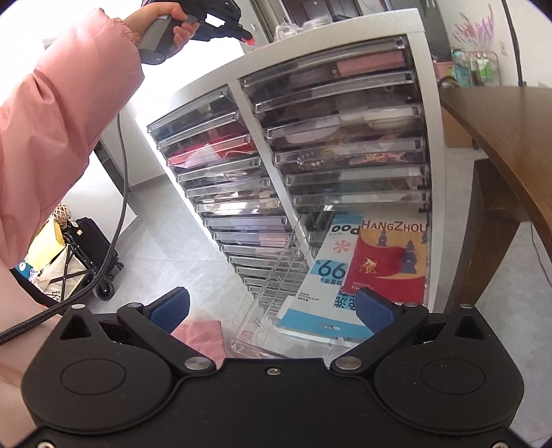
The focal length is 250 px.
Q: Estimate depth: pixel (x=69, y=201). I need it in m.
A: 1.76 metres
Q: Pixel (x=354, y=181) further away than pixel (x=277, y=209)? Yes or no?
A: No
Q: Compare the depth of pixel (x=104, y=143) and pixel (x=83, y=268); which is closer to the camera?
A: Pixel (x=83, y=268)
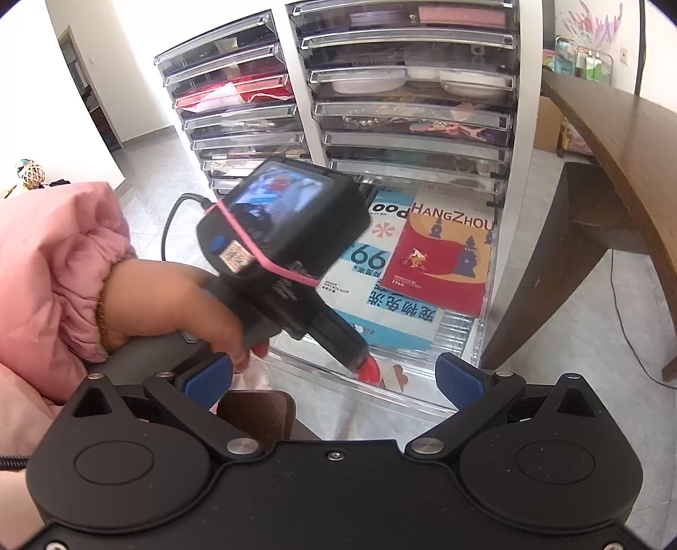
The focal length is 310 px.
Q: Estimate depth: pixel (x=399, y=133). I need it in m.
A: 0.34 metres
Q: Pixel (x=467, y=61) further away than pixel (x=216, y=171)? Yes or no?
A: No
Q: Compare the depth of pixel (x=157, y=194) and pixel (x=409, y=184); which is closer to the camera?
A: Pixel (x=409, y=184)
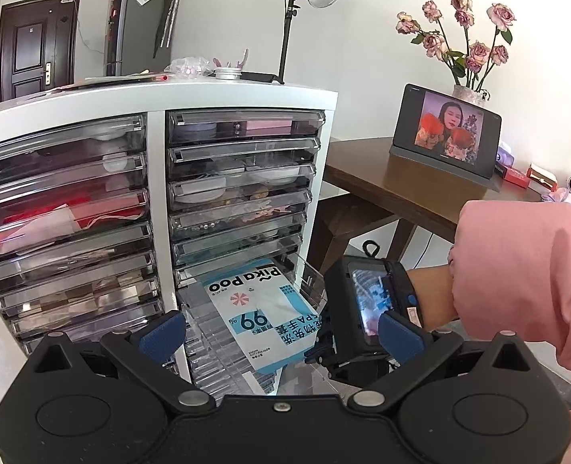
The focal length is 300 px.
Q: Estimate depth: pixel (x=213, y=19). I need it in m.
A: 1.76 metres
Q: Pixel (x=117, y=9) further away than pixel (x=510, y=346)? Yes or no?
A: Yes
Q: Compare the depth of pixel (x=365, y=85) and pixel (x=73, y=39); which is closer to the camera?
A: Pixel (x=365, y=85)
